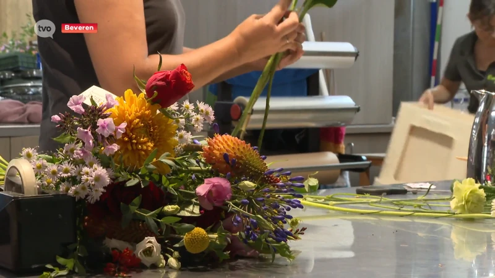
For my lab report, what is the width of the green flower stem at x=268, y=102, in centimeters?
Looks like 1.0 cm.
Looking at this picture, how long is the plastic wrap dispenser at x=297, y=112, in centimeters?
Approximately 53.6 cm.
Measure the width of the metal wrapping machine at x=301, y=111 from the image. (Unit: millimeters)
Just about 688 mm.
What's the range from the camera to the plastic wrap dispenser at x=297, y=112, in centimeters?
Depth: 359.2 cm.
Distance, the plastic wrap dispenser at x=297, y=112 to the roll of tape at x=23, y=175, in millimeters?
Somewhere around 1922 mm.
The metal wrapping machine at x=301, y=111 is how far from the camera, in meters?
The metal wrapping machine at x=301, y=111 sits about 3.602 m away.
